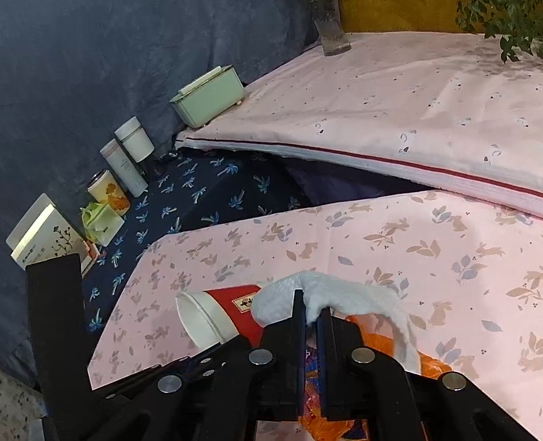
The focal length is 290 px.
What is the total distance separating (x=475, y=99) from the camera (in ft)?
1.125

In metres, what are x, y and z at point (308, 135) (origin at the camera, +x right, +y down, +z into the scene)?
(0.055, -0.134, 0.447)

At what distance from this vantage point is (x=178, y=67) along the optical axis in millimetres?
795

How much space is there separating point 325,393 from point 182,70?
0.953 metres

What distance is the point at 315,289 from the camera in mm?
129

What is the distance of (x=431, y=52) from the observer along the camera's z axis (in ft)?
1.834

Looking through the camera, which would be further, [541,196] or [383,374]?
[541,196]

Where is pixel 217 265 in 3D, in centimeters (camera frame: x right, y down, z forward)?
(-7.6, 6.2, 39.5)

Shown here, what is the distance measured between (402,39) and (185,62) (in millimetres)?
681

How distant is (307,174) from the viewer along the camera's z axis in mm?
726

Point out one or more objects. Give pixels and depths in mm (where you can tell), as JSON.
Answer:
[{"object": "cup", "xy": [209, 315]}, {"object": "green box", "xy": [208, 96], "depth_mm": 729}, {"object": "white paper tissue", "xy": [356, 298], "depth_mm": 126}, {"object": "flower vase", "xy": [330, 22], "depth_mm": 795}, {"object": "wrapper", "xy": [431, 365]}]

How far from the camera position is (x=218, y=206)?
2.154ft

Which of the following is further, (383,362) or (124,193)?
(124,193)

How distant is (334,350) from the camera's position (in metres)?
0.083

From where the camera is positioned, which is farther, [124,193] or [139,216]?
[124,193]

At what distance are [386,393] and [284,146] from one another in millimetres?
465

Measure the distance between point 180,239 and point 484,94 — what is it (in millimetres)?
573

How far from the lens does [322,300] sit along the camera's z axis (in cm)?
12.3
